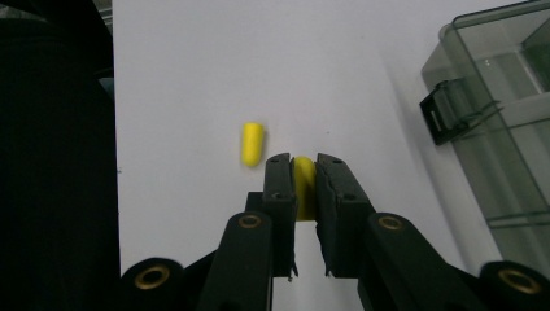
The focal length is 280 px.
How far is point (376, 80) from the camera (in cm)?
17.8
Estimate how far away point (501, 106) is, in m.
0.121
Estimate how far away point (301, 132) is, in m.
0.171
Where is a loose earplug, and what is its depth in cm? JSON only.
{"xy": [252, 144], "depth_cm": 16.1}
